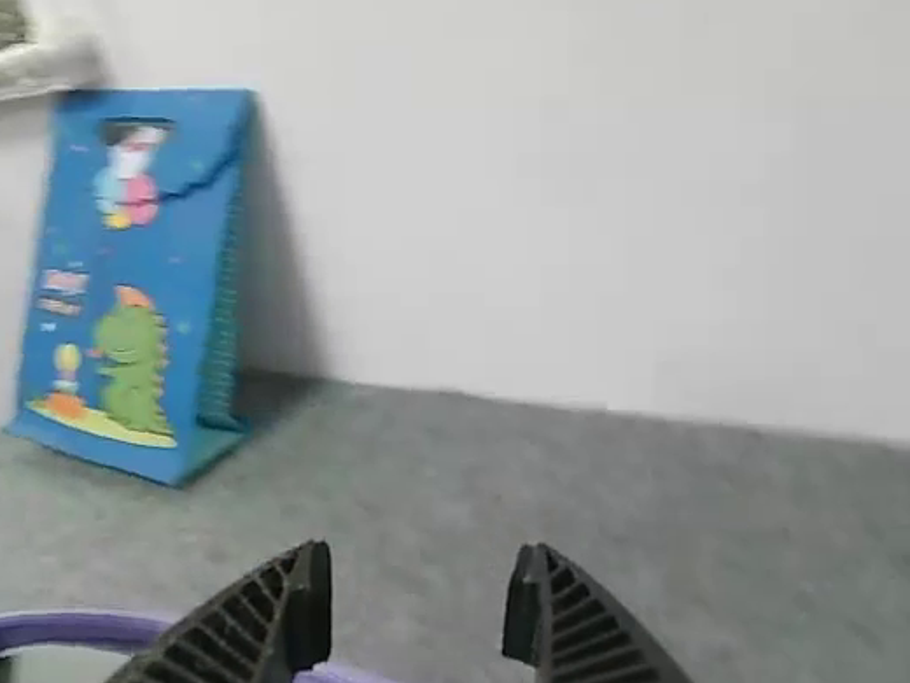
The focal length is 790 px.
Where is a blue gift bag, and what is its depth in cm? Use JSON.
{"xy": [140, 279], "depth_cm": 56.6}
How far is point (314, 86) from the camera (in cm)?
50.0
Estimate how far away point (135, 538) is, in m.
0.501
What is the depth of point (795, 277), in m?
0.414
